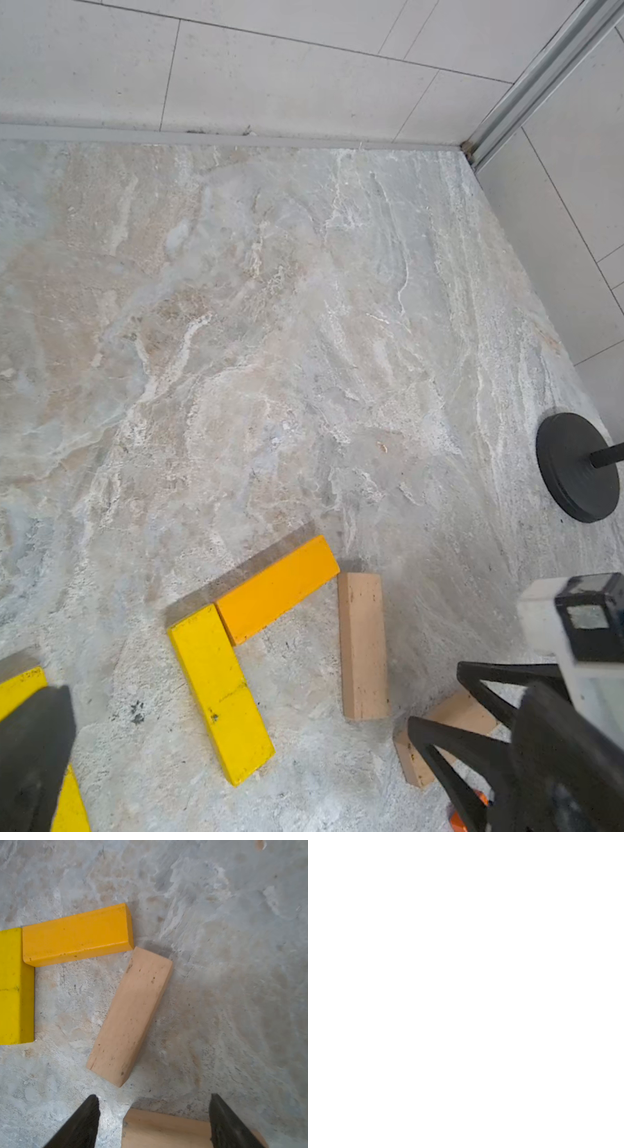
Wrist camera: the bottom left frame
Measured from the camera, the tan block @ (166, 1129) is 4 inches away.
